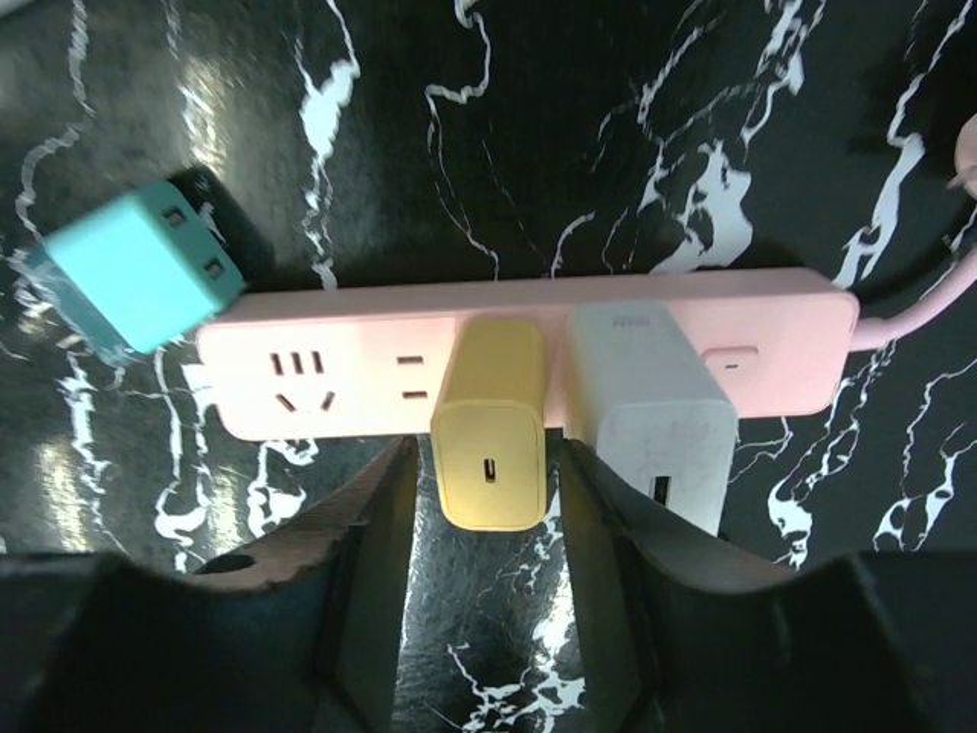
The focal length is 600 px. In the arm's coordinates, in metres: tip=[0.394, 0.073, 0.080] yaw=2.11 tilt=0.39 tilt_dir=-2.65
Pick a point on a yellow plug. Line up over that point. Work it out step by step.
Yellow plug: pixel (486, 423)
Going straight down, the gripper lands at: (487, 450)
Offset right in the picture ≈ 0.001 m
Offset up in the picture ≈ 0.009 m
Picture right, in the arm's axes = (cos(yaw), sin(yaw)) = (cos(2.11), sin(2.11)) = (-0.513, 0.858)
Picture up, in the arm's axes = (-sin(yaw), cos(yaw)) = (-0.858, -0.513)
Move = offset right × picture right + offset up × picture up = 0.001 × (-0.513, 0.858) + 0.009 × (-0.858, -0.513) = (-0.008, -0.004) m
Target = tip + move = (0.394, 0.073) + (-0.008, -0.004) = (0.386, 0.069) m
Length of the move = √((-0.008)² + (-0.004)²) = 0.009 m
Lined up before moving (within 0.02 m)? 0.009 < 0.02, so yes
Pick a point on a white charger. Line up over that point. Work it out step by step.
White charger: pixel (646, 403)
Going straight down, the gripper lands at: (487, 450)
Offset right in the picture ≈ 0.035 m
Offset up in the picture ≈ 0.020 m
Picture right, in the arm's axes = (cos(yaw), sin(yaw)) = (cos(2.11), sin(2.11)) = (-0.513, 0.858)
Picture up, in the arm's axes = (-sin(yaw), cos(yaw)) = (-0.858, -0.513)
Move = offset right × picture right + offset up × picture up = 0.035 × (-0.513, 0.858) + 0.020 × (-0.858, -0.513) = (-0.035, 0.020) m
Target = tip + move = (0.394, 0.073) + (-0.035, 0.020) = (0.359, 0.093) m
Length of the move = √((-0.035)² + 0.020²) = 0.040 m
Lined up before moving (within 0.02 m)? 0.040 ≥ 0.02, so no
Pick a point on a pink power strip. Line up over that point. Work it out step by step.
Pink power strip: pixel (310, 362)
Going straight down, the gripper lands at: (487, 450)
Offset right in the picture ≈ -0.054 m
Offset up in the picture ≈ 0.004 m
Picture right, in the arm's axes = (cos(yaw), sin(yaw)) = (cos(2.11), sin(2.11)) = (-0.513, 0.858)
Picture up, in the arm's axes = (-sin(yaw), cos(yaw)) = (-0.858, -0.513)
Move = offset right × picture right + offset up × picture up = -0.054 × (-0.513, 0.858) + 0.004 × (-0.858, -0.513) = (0.024, -0.048) m
Target = tip + move = (0.394, 0.073) + (0.024, -0.048) = (0.418, 0.025) m
Length of the move = √(0.024² + (-0.048)²) = 0.054 m
Lined up before moving (within 0.02 m)? 0.054 ≥ 0.02, so no
